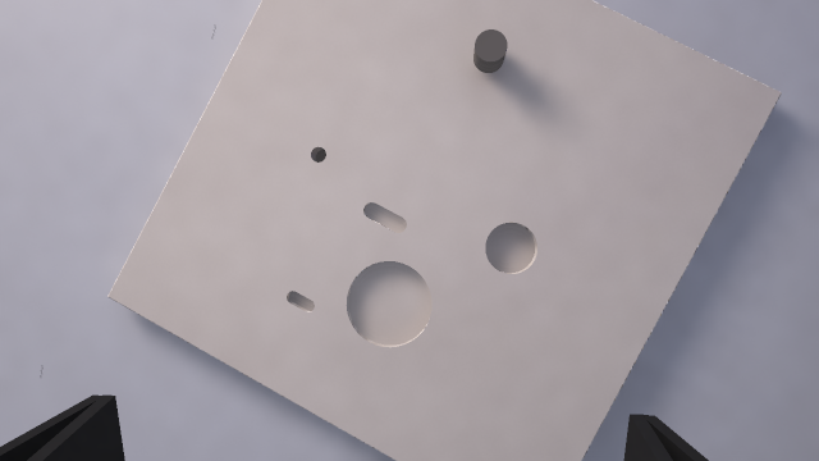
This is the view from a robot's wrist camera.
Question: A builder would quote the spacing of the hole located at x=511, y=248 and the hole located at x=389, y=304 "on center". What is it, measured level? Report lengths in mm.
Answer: approx. 47 millimeters

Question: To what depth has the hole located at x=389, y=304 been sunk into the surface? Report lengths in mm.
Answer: approx. 4 millimeters

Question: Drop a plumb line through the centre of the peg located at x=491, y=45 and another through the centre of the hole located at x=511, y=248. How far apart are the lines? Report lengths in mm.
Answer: approx. 67 millimeters

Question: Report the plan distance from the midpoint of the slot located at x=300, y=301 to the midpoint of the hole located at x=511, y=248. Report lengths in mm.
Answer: approx. 77 millimeters

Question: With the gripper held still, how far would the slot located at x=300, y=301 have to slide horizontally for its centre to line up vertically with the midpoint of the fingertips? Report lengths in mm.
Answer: approx. 43 millimeters

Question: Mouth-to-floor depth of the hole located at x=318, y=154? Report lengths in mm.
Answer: approx. 7 millimeters

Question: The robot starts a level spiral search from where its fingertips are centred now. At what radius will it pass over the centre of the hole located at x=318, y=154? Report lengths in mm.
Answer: approx. 71 millimeters

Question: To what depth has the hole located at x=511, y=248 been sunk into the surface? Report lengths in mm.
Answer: approx. 6 millimeters

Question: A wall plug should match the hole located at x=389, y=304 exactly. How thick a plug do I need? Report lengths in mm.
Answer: approx. 30 millimeters

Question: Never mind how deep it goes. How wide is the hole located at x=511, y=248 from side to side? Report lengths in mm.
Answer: approx. 18 millimeters

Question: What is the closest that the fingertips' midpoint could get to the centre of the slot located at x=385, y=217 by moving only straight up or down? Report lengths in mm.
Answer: approx. 41 millimeters

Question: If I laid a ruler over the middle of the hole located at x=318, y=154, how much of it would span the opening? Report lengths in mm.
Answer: approx. 6 millimeters

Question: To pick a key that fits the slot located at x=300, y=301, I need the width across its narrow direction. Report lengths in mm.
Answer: approx. 5 millimeters

